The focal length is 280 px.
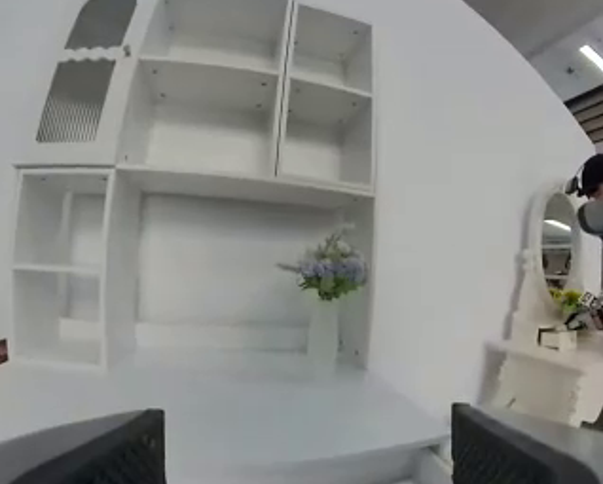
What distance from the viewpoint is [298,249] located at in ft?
3.311

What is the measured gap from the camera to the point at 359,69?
0.923 m

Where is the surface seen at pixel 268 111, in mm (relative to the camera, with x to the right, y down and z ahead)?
(-113, -446, 937)

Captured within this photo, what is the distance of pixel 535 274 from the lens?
3.664 ft

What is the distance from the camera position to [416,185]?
1.087m

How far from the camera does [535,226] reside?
3.742 ft

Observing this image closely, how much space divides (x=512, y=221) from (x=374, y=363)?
97.1 centimetres

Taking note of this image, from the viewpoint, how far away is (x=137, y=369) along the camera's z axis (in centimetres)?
63.1

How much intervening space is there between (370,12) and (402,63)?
0.977 ft

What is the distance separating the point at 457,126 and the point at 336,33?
66.4 cm

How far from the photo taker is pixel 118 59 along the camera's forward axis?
62.8cm

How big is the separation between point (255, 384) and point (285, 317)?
36.7cm

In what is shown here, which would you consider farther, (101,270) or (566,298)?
(566,298)

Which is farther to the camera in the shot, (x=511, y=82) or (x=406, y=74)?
(x=511, y=82)

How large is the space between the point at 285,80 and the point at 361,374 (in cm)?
84.6

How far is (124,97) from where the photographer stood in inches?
24.77

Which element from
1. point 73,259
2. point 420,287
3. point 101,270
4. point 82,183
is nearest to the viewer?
point 101,270

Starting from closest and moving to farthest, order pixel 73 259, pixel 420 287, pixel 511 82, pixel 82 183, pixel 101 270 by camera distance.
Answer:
pixel 101 270 < pixel 82 183 < pixel 73 259 < pixel 420 287 < pixel 511 82

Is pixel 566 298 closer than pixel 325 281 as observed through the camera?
No

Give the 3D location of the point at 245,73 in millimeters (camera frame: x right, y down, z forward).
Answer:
(-157, -476, 749)

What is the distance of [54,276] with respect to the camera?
2.310 feet

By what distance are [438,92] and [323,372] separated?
1256mm

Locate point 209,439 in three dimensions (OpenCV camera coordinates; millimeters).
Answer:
(-150, 311, 381)
